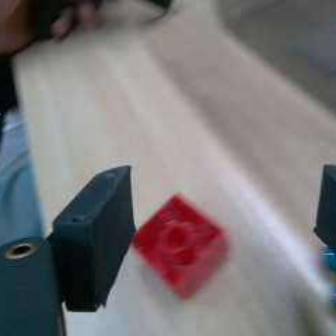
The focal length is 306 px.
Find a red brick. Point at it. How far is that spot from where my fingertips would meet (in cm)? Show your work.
Where the fingertips would meet: pixel (225, 185), depth: about 11.2 cm
Red brick: pixel (181, 243), depth: about 13.6 cm
Forward = object depth - fingertip depth = 13.6 - 11.2 = 2.4 cm
Right of the fingertips: about -1.7 cm
Down from the fingertips: about 2.7 cm
Distance = sqrt(forward^2 + right^2 + down^2) = sqrt(2.4^2 + (-1.7)^2 + 2.7^2) = 4.0 cm
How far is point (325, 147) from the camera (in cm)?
16.5
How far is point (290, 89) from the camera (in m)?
0.198
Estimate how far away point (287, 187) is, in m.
0.156
